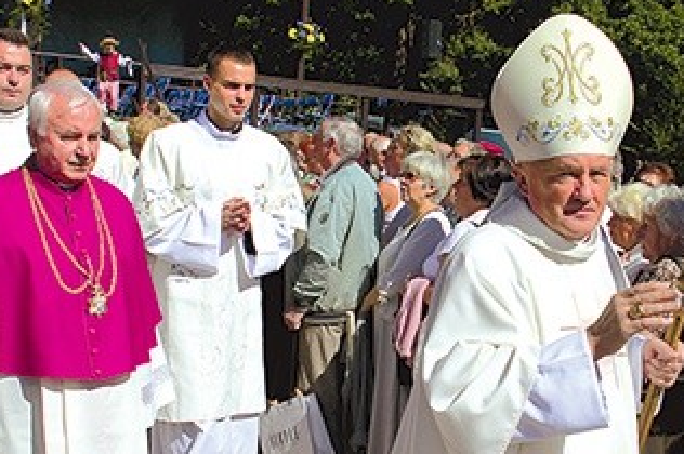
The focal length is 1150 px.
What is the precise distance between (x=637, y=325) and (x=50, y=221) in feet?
7.29

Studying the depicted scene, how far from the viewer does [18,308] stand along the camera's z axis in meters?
3.91

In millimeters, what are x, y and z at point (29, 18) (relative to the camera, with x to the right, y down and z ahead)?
(-3470, -2323, 13218)

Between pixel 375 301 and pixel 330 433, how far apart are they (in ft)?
2.56

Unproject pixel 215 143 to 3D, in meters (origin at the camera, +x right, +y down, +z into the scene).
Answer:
(-0.58, -0.38, 5.37)

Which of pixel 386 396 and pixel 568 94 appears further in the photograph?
pixel 386 396

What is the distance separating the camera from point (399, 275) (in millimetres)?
5857

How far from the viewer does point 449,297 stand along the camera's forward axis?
2.87m

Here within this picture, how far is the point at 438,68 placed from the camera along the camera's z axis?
81.2ft

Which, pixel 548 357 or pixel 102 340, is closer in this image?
pixel 548 357

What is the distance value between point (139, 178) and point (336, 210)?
4.53 ft

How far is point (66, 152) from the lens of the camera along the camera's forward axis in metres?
4.02

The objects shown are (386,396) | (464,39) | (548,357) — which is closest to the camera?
(548,357)

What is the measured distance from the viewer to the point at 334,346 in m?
6.53

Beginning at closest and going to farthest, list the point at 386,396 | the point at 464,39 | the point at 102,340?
the point at 102,340, the point at 386,396, the point at 464,39

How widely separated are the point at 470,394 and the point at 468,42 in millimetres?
23034

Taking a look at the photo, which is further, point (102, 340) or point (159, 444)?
point (159, 444)

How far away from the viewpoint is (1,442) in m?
3.97

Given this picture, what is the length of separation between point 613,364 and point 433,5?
23.0 m

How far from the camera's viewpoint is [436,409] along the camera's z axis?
2.74 m

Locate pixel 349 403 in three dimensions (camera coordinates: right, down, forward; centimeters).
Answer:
(4, 100, 652)

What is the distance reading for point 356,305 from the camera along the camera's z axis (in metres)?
6.57

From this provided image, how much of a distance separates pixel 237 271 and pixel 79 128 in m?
1.51
